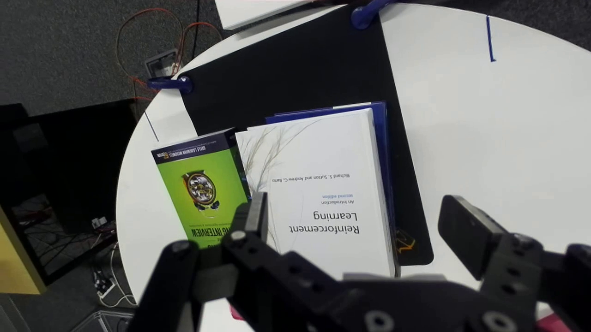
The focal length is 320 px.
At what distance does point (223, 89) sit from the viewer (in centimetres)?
56.7

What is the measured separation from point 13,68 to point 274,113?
213.9 centimetres

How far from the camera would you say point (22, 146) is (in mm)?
1280

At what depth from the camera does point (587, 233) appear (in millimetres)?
438

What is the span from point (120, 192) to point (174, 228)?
16.7 centimetres

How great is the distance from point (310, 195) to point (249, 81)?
0.782ft

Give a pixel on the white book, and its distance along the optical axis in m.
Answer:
(318, 157), 0.408 m

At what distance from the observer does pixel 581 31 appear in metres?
0.94

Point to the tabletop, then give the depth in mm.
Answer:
[485,138], 443 mm

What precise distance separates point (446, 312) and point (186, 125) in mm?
612

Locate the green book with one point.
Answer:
(203, 184)

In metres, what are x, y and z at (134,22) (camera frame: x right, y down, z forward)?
(-0.720, -0.662, 1.458)

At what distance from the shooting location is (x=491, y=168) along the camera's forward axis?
1.488 feet

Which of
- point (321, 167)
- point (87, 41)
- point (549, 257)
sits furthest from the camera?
point (87, 41)

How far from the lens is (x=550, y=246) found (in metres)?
0.46

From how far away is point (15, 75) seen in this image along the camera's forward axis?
1882 millimetres

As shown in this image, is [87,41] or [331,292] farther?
[87,41]

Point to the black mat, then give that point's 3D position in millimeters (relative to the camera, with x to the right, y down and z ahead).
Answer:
[295, 74], at (8, -147, 509)

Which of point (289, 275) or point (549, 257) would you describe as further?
point (549, 257)

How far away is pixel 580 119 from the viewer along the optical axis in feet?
1.30

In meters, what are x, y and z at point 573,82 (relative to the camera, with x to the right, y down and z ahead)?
(0.347, -0.102, 0.388)
